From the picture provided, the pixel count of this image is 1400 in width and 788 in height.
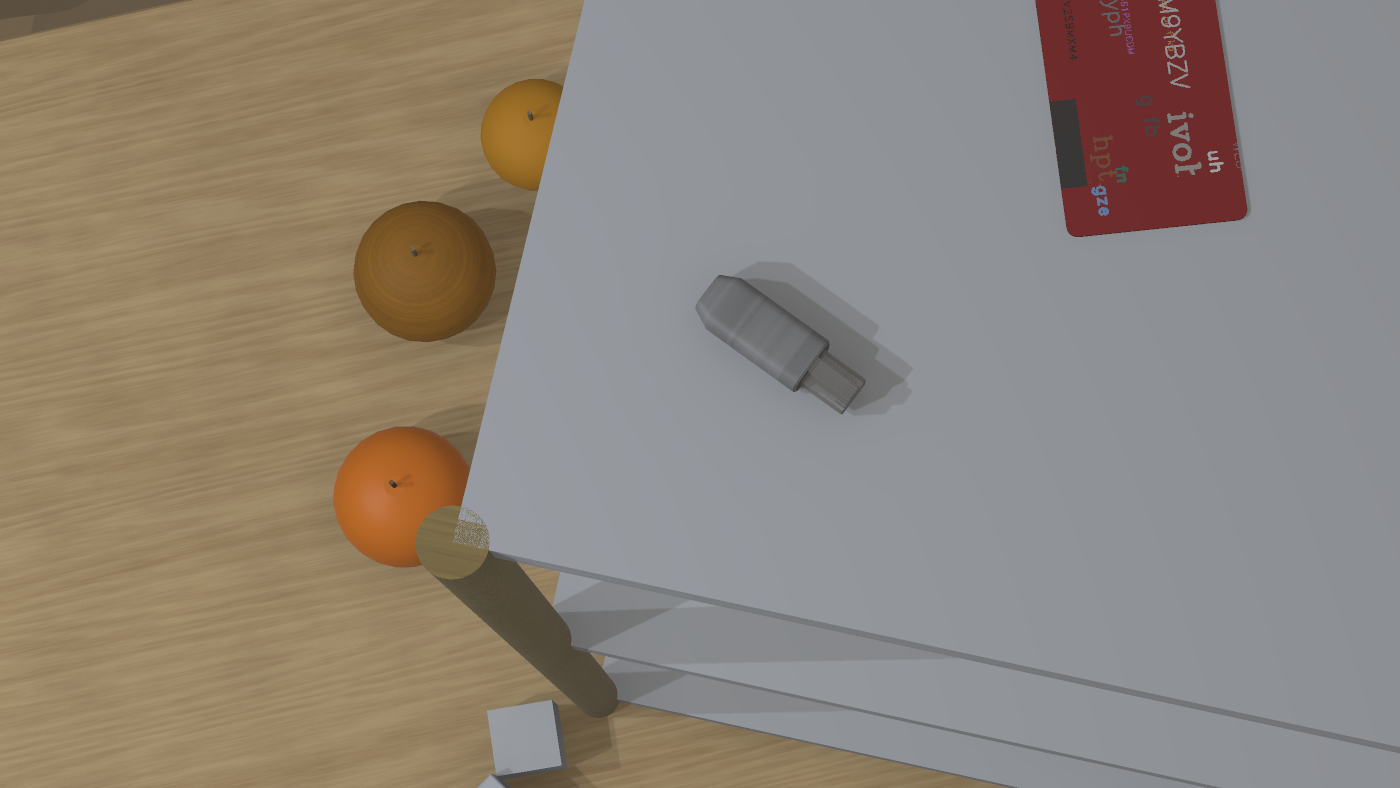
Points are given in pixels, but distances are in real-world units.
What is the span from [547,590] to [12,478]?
0.297 meters

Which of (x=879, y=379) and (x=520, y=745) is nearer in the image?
(x=879, y=379)

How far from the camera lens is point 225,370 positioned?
1284 mm

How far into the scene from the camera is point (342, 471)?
1.216 m

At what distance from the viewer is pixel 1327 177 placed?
705mm

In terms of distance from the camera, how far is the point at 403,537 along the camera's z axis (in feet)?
3.941

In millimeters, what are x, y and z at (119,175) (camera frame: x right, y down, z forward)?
(-322, -121, 1309)

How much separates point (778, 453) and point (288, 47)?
0.709 metres

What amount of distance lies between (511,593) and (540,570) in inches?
19.50

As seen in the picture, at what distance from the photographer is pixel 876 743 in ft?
3.986

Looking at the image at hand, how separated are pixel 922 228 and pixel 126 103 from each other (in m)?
0.732

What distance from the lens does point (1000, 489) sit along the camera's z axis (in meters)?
0.689

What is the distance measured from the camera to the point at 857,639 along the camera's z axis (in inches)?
37.56

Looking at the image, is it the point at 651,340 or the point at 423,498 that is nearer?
the point at 651,340

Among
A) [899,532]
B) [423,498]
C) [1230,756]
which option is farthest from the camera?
[423,498]

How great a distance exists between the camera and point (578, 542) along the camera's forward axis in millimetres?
690

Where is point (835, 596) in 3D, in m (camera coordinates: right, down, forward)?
(0.039, 0.059, 0.684)

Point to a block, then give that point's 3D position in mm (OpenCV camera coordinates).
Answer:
(527, 739), at (-88, 176, 1204)
